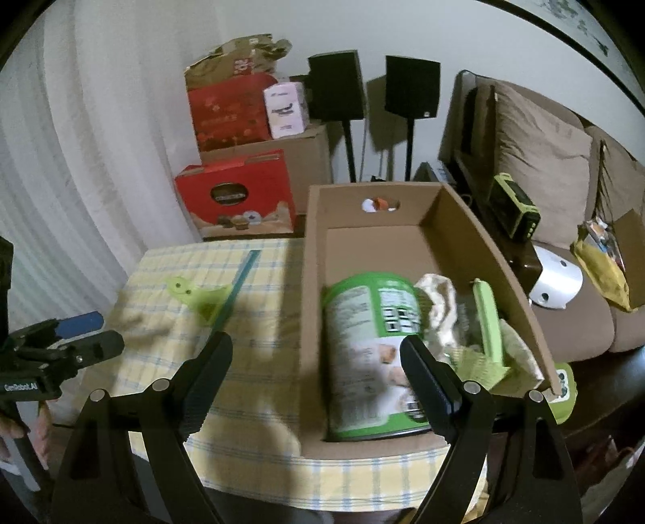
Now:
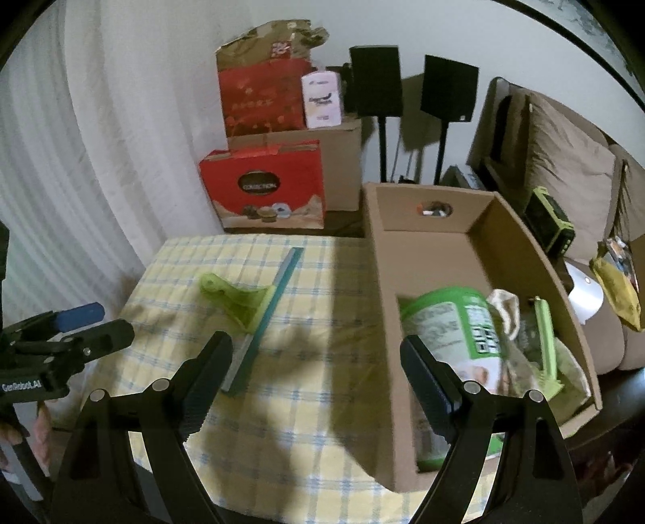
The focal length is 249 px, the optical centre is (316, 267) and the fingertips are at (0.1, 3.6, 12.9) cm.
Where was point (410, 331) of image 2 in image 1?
[330, 315]
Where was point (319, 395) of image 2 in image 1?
[265, 377]
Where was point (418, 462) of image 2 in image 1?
[329, 433]
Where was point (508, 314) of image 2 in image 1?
[441, 297]
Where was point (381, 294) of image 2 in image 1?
[303, 283]
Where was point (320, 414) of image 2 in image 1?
[265, 394]
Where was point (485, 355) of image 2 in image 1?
[395, 334]
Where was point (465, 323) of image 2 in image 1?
[376, 304]
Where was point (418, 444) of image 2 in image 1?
[331, 417]
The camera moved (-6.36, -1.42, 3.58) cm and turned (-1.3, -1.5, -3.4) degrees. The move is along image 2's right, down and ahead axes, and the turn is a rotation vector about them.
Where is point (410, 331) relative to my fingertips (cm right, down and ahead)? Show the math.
Match in image 1: (330, 315)
Lens distortion: too large to triangulate
Estimated depth ≈ 19.5 cm
Right of the camera ≈ 8.1 cm
Down from the camera ≈ 5.4 cm
Offset = (right, down, depth) − fingertips = (8.1, 5.4, 19.5) − (0.1, 3.6, 12.9) = (8.0, 1.8, 6.6) cm
Between the fingers? no
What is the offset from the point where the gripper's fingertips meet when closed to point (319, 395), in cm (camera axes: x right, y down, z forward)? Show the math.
Match in image 1: (265, 377)
Lens distortion: too large to triangulate
Estimated depth ≈ 23.8 cm
Right of the camera ≈ 0.4 cm
Down from the camera ≈ 13.5 cm
Offset = (right, down, depth) − fingertips = (0.4, 13.5, 23.8) − (0.1, 3.6, 12.9) = (0.3, 9.9, 10.9) cm
Between the fingers? no
